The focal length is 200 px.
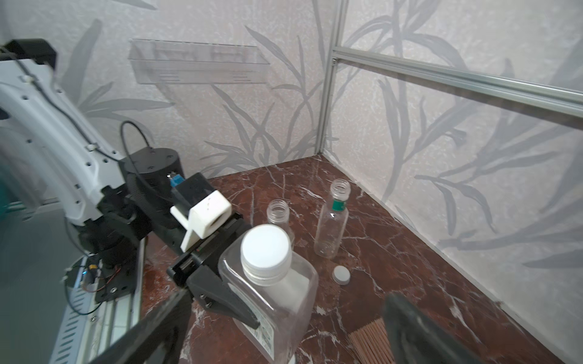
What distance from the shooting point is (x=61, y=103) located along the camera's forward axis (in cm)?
29.3

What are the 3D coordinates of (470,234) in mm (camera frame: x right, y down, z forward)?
(468, 119, 516)

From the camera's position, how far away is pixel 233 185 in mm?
748

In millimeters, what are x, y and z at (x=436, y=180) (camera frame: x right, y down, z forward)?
(418, -9, 563)

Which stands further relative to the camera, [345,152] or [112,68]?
[345,152]

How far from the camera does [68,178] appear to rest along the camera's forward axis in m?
0.345

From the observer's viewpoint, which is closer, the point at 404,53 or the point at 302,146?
the point at 404,53

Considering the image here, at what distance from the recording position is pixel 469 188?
499 millimetres

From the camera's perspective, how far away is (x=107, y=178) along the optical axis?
291 millimetres

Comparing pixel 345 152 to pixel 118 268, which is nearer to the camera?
pixel 118 268

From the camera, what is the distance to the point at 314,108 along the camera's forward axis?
888mm

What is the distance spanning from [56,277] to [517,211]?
1.014m

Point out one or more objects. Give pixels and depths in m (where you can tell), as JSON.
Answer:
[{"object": "white cap", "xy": [266, 249], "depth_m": 0.156}, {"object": "square bottle", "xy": [284, 302], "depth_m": 0.159}, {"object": "green-white labels", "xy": [339, 205], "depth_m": 0.443}, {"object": "round bottles", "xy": [332, 227], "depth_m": 0.471}, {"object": "white label", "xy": [263, 329]}]

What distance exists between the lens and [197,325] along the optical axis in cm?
40.3

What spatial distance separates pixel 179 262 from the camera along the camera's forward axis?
8.61 inches

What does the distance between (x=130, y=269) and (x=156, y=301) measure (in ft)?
0.347

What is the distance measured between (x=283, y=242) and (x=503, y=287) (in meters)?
0.629

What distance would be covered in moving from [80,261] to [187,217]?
0.517m
